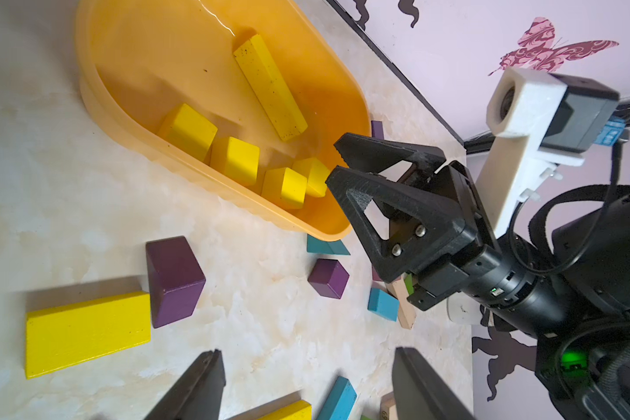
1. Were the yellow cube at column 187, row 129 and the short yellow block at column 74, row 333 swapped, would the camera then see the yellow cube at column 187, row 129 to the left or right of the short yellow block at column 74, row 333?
Left.
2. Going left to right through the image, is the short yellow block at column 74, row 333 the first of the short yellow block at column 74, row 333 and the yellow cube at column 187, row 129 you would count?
Yes.
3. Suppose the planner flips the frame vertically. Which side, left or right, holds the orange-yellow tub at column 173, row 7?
Left.
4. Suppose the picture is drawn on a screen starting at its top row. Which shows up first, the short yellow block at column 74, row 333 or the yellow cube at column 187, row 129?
The yellow cube.
